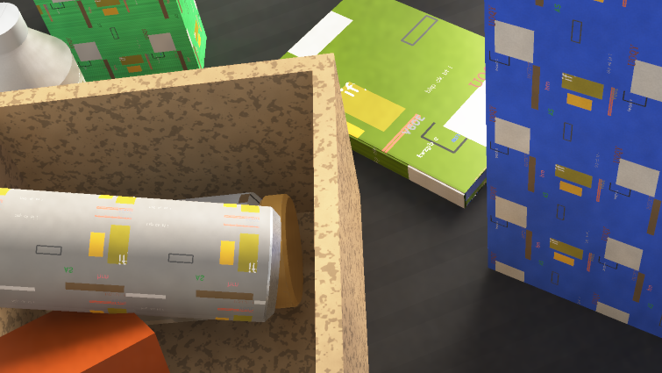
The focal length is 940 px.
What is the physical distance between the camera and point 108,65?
0.65 metres

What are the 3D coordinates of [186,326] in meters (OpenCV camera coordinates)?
(-0.082, 0.080, 0.533)

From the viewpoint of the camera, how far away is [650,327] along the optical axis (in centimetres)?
49.0

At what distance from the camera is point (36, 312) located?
539mm

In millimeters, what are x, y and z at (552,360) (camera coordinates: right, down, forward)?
(116, 91, 493)

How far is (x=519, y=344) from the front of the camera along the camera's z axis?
501 mm

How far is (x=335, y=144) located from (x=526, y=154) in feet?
0.29

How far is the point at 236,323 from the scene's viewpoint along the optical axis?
53.0 cm

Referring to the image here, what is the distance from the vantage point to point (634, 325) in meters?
0.50

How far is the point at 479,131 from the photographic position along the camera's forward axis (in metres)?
0.58

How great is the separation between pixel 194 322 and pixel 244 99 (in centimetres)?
13.3

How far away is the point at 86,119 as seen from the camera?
1.656ft

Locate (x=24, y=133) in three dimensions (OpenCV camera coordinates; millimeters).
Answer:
(-167, -29, 513)

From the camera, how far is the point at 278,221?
42.1 cm

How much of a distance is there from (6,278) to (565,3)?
254 mm

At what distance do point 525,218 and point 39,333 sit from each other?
0.24 meters
